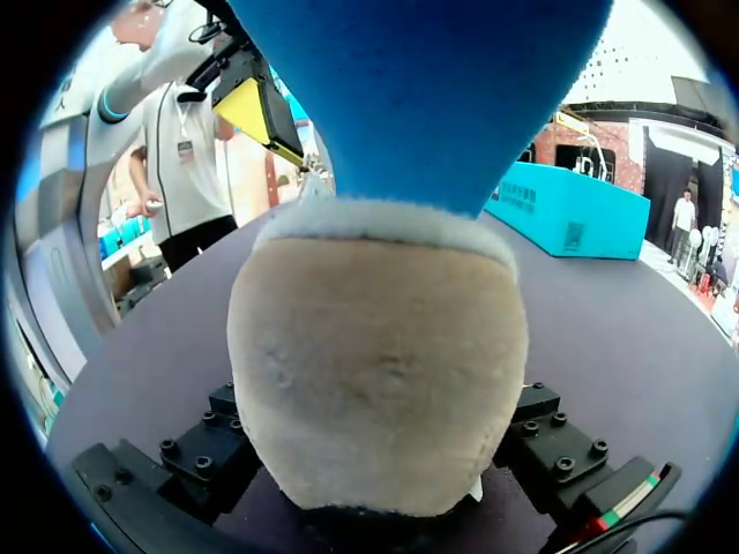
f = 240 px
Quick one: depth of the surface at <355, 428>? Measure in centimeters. 4.2 centimeters.
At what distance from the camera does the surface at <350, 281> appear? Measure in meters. 0.047 meters.
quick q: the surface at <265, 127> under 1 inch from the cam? No.
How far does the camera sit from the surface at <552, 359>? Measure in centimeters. 14.8 centimeters.
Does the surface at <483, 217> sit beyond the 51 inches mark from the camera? No.
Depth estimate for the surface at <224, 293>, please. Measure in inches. 9.9 inches.
